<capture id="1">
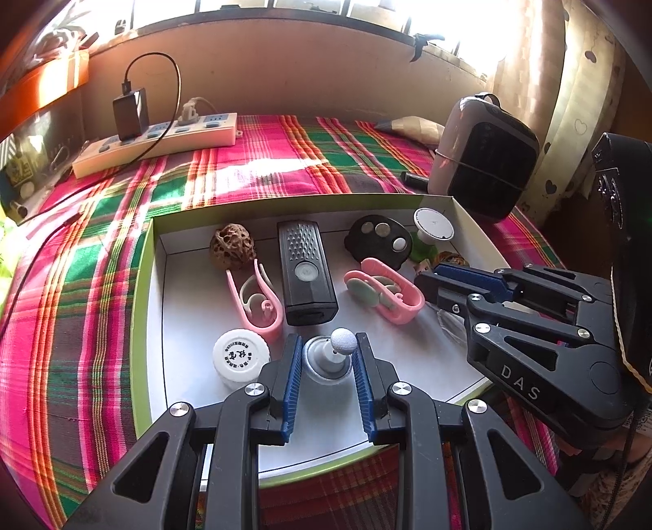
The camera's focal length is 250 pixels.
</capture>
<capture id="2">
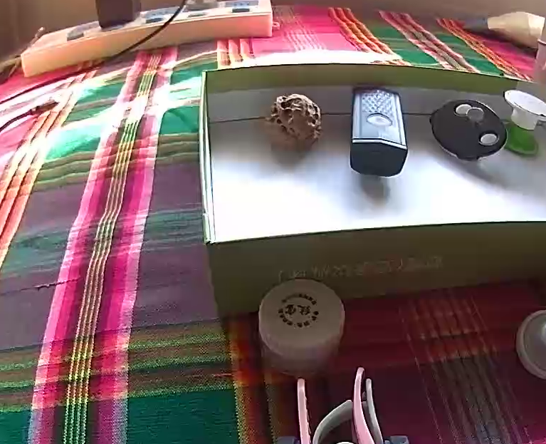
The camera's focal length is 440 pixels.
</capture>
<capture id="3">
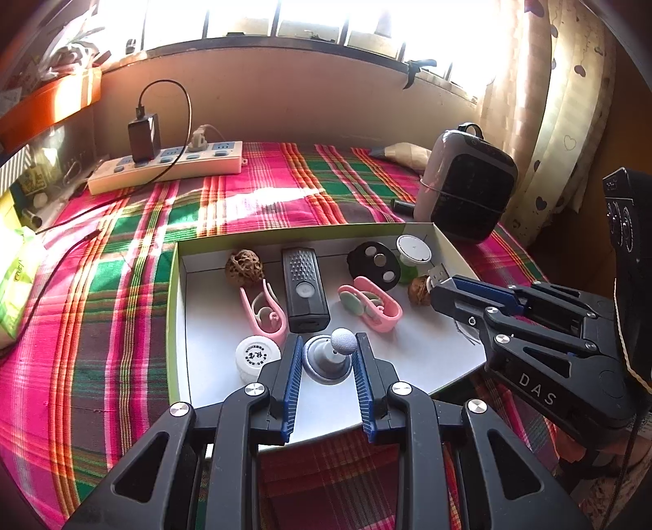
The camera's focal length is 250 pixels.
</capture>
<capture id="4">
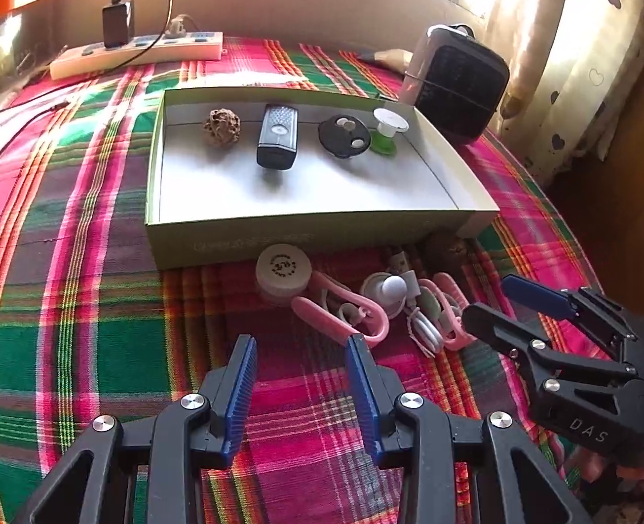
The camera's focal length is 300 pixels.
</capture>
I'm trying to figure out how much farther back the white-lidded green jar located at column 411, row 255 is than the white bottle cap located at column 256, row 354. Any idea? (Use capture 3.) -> Just about 2.7 inches.
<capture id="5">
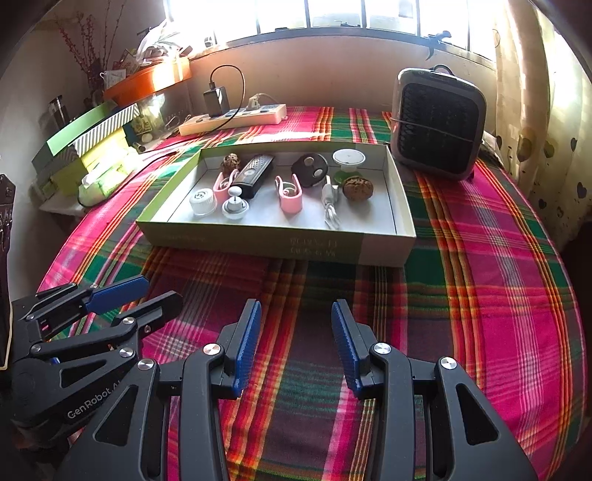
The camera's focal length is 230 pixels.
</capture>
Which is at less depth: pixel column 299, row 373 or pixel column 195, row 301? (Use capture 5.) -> Closer: pixel column 299, row 373
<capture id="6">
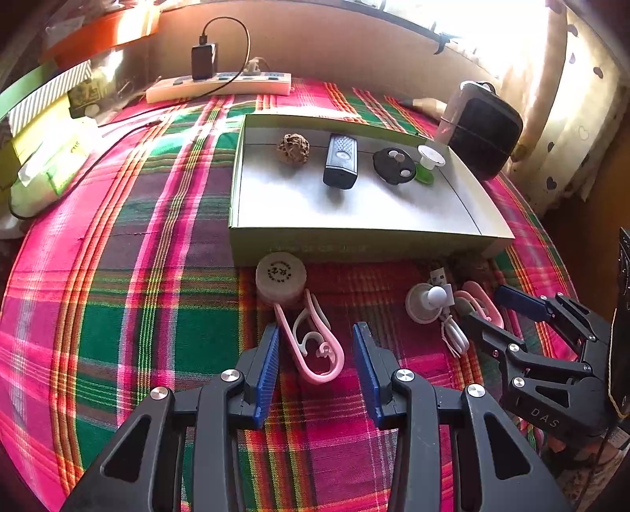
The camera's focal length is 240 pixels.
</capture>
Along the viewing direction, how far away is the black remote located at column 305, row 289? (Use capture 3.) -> The camera is 6.7 inches from the black remote located at column 305, row 289.
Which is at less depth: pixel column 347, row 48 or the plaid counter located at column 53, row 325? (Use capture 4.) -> The closer one is the plaid counter located at column 53, row 325.
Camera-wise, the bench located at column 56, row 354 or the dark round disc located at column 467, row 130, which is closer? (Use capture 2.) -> The bench is in front.
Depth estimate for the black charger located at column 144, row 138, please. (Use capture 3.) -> The camera is 9.5 inches from the black charger located at column 144, row 138.
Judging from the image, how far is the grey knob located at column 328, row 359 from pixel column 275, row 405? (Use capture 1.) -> roughly 1.6 inches
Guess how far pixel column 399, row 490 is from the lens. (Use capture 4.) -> That's 4.5 inches.
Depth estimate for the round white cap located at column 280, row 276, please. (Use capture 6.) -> Roughly 4.9 inches.
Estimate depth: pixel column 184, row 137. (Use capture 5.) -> Depth: 17.6 inches.
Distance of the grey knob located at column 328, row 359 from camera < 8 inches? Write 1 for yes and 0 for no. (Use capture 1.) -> 1
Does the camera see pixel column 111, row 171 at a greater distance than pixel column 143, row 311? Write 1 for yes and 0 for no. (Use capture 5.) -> 1
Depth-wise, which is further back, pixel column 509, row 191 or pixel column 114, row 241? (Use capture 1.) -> Pixel column 509, row 191, it's more distant.
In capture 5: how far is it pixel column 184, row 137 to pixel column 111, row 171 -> 7.9 inches
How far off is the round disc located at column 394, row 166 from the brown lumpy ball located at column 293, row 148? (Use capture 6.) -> Close to 3.8 inches.
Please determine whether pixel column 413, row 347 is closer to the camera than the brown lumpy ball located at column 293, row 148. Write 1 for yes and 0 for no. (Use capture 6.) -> 1
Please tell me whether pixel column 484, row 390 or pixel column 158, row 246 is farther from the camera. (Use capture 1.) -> That would be pixel column 158, row 246.
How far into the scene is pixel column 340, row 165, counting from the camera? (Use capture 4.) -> That's 9.3 inches.
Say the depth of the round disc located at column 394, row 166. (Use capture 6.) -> Approximately 8.3 inches.
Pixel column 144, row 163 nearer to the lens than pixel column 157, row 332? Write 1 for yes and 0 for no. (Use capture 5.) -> 0
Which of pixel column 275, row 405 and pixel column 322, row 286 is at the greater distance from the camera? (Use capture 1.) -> That would be pixel column 322, row 286.
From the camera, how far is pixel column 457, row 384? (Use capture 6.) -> It's 5.0 inches away.
